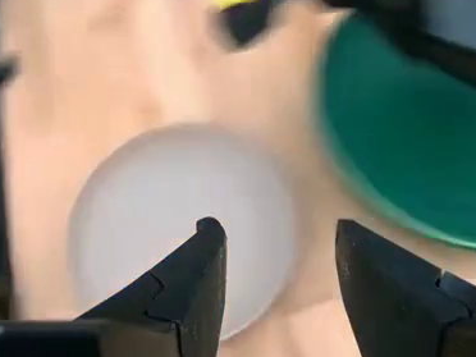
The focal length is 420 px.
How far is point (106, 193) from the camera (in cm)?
36.4
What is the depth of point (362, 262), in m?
0.087
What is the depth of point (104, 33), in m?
0.456
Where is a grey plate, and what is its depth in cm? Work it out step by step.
Pixel: (182, 225)
Endpoints: (77, 201), (294, 251)
Apparent size = √((294 - 77)² + (251 - 201)²) = 223 px
Actual size ≈ 19.0 cm
Distance = focal length × actual size / apparent size = 420 × 19.0 / 223 = 35.8 cm
